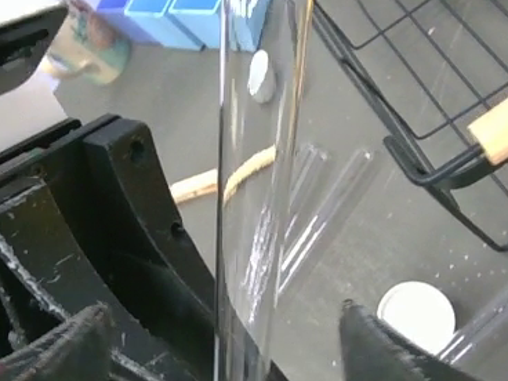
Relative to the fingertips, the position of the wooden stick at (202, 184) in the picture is higher.
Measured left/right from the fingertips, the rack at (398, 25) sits 14.7 cm right.
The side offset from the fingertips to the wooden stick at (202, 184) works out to 3.4 cm left.
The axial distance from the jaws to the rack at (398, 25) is 38.1 cm.
